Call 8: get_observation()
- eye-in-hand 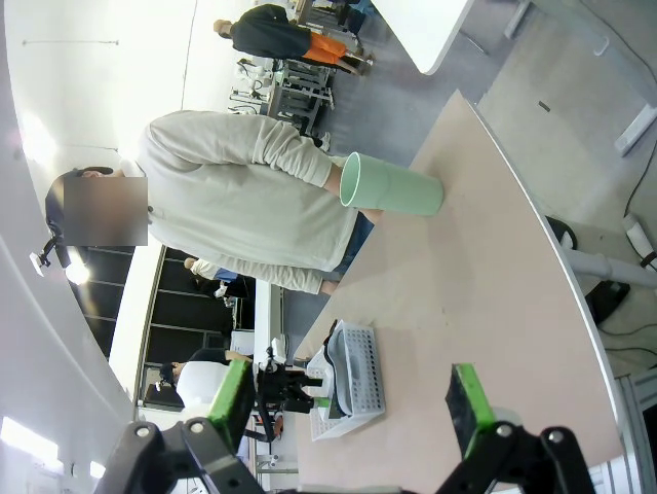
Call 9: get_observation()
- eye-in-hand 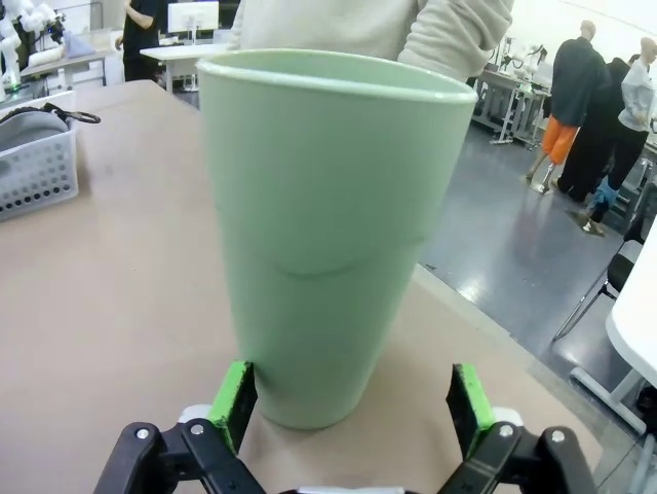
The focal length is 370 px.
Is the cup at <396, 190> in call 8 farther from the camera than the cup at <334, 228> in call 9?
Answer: Yes
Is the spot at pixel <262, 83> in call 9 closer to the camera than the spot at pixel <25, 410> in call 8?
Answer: Yes
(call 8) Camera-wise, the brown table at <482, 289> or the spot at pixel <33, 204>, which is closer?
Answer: The brown table at <482, 289>
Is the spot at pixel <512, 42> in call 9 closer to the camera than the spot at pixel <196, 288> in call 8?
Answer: Yes
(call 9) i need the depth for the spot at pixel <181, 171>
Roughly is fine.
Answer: 0.4 m
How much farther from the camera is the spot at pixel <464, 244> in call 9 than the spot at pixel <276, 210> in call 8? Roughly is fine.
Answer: 1.1 m
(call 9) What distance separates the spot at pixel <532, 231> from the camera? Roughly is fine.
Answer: 2.4 m
